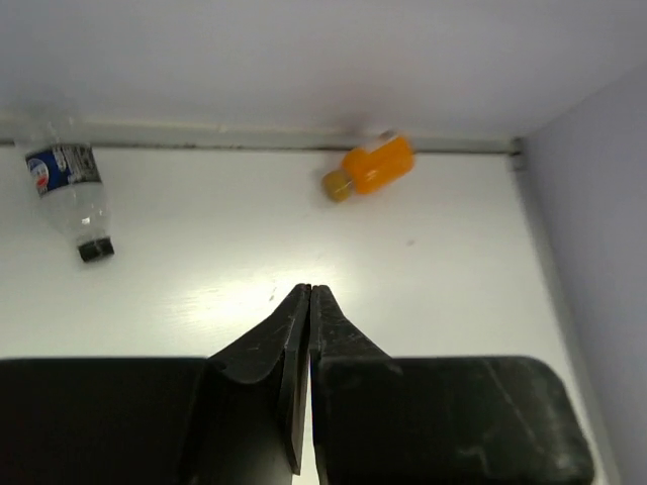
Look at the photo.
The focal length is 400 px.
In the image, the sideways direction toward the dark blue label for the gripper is left.
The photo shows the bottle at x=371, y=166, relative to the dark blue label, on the right.
